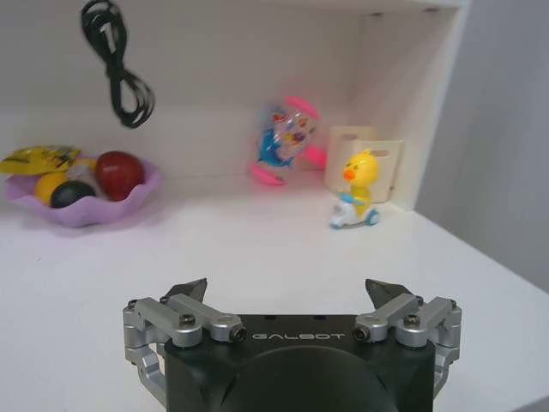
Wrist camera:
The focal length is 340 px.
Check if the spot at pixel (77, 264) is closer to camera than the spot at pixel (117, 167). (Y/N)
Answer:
Y
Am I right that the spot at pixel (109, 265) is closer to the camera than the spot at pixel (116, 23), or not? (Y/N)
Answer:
N
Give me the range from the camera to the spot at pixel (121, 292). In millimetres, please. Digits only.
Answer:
357
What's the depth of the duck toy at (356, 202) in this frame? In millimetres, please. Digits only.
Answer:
505
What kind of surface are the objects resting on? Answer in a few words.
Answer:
A plain white surface
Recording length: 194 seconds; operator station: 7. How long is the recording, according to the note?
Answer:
The recording is 194 seconds long.
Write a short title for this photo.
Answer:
Gripper facing toys and fruit
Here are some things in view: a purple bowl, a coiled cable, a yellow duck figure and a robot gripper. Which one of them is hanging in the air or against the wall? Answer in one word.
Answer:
Cable
